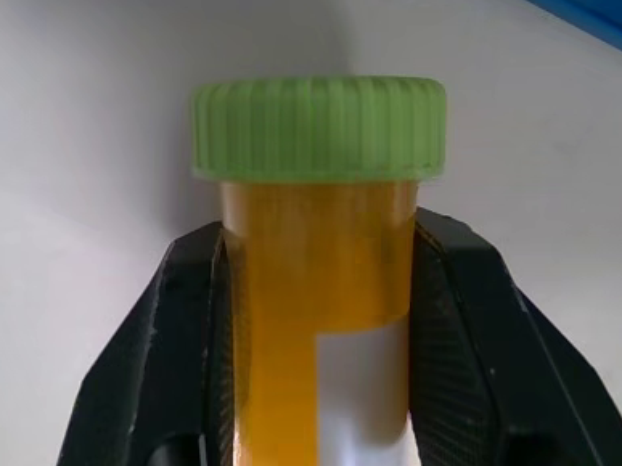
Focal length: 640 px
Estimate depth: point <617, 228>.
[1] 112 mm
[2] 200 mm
1

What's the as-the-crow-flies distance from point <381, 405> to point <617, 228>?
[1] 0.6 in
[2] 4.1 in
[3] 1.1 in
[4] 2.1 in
4

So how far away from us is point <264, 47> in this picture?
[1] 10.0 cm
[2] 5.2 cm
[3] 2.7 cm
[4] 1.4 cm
1

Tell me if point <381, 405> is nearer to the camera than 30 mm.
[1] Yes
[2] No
2

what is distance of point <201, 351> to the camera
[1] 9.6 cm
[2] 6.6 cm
2

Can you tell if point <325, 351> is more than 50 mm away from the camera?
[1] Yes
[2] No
1

